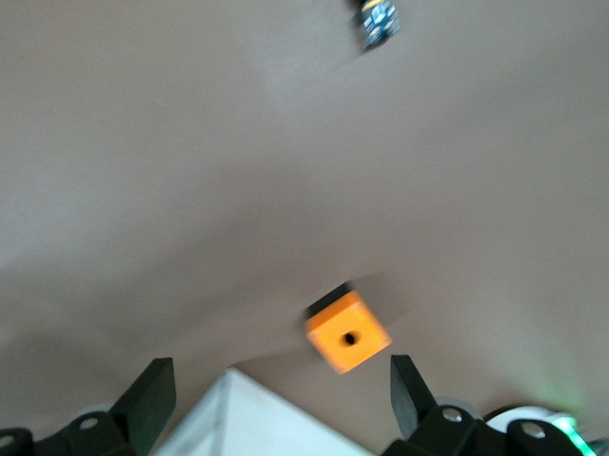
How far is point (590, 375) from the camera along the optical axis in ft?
1.94

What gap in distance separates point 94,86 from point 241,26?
17.9 cm

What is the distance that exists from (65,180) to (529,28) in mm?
582

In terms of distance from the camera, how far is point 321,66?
425 millimetres

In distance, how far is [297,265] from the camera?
494mm

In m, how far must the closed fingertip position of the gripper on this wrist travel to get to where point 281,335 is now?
0.37

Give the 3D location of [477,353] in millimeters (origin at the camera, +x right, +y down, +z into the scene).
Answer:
(262, 191, 562)

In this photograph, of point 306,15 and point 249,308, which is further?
point 249,308

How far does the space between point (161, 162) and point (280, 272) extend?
203 mm

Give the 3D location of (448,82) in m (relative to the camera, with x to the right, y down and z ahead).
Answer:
(0.171, -0.178, 0.441)

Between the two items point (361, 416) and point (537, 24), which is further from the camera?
point (361, 416)

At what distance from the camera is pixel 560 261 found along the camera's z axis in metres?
0.53

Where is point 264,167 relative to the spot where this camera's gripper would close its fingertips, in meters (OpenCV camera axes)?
(-0.042, -0.136, 0.290)

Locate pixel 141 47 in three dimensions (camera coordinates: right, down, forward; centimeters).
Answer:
(-18.3, -20.2, 40.4)

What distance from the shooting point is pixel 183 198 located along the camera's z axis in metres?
0.46

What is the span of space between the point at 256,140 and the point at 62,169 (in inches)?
9.21

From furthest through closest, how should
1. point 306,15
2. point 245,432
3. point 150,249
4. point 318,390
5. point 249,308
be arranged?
1. point 318,390
2. point 249,308
3. point 150,249
4. point 245,432
5. point 306,15

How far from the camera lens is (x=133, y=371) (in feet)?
1.71

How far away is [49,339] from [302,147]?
42.8cm

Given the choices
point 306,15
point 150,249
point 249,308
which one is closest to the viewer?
point 306,15

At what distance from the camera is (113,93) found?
41.6cm

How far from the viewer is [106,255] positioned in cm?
46.9

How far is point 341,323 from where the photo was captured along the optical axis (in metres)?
0.46

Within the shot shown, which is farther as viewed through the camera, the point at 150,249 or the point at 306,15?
the point at 150,249

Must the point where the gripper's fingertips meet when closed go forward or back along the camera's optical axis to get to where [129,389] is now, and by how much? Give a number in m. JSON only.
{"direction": "back", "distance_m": 0.033}

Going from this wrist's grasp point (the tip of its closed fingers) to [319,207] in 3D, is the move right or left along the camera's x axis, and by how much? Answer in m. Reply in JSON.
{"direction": "right", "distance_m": 0.027}

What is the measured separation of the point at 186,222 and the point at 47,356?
0.916 feet
